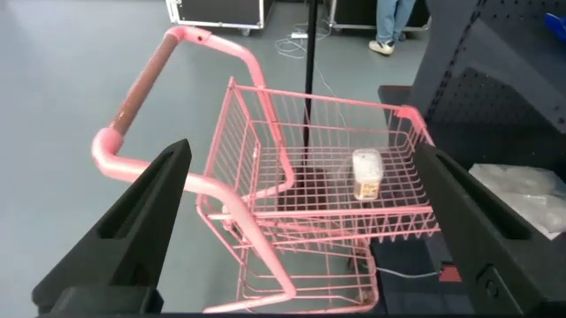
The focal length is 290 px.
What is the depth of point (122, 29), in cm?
252.6
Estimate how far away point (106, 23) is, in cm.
259.2
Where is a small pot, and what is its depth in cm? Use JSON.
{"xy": [366, 173], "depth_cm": 62.6}
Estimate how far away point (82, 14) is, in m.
2.701
